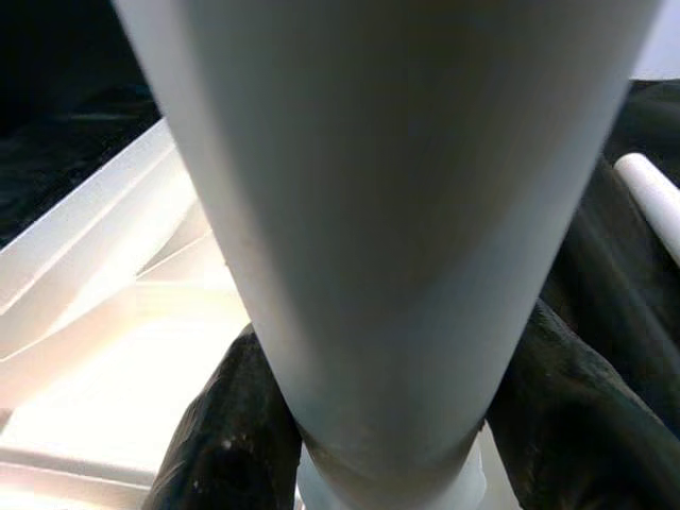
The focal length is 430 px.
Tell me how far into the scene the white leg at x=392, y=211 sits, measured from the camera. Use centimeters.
4.5 cm
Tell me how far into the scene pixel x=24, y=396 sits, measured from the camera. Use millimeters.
228 mm
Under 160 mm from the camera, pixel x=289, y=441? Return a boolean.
true
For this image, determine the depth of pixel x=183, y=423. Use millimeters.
61 mm
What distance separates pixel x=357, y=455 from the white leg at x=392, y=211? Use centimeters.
4.0 cm
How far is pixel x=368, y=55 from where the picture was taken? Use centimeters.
3.7 cm
